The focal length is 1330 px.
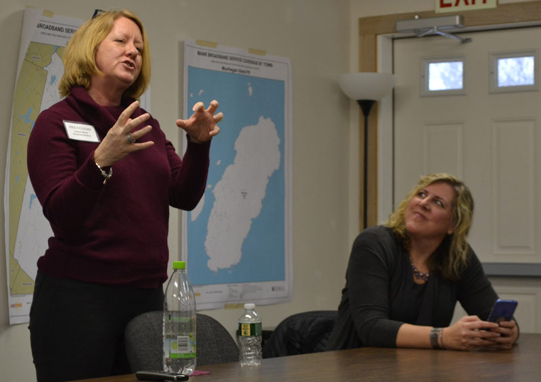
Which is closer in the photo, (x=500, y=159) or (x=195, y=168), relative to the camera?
(x=195, y=168)

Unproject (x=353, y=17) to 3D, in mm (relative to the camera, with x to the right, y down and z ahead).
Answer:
(531, -1109, 8533)

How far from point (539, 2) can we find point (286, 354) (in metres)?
3.41

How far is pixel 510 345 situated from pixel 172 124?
2.55 metres

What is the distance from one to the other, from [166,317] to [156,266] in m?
0.54

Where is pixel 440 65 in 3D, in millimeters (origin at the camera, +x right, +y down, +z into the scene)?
(1053, -774, 8245)

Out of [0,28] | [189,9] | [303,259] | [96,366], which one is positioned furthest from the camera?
[303,259]

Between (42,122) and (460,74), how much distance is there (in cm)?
503

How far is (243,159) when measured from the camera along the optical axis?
7.02 meters

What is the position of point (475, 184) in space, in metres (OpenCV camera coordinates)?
(1.24, -0.04, 8.05)

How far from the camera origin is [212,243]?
6.69 meters

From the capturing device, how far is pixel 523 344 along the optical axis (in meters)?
4.41

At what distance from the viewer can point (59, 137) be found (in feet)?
11.2

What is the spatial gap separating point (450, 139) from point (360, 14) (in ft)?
3.35

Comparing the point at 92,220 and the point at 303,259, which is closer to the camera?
the point at 92,220

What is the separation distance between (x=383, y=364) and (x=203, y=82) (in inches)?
132

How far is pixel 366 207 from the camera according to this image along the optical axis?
832cm

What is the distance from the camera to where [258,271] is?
7127 millimetres

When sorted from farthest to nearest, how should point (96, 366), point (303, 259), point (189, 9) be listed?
point (303, 259) > point (189, 9) > point (96, 366)

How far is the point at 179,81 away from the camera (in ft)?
21.0

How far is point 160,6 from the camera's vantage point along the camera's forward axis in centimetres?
619

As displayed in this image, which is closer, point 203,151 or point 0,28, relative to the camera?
point 203,151

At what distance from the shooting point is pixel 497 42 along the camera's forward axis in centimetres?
797
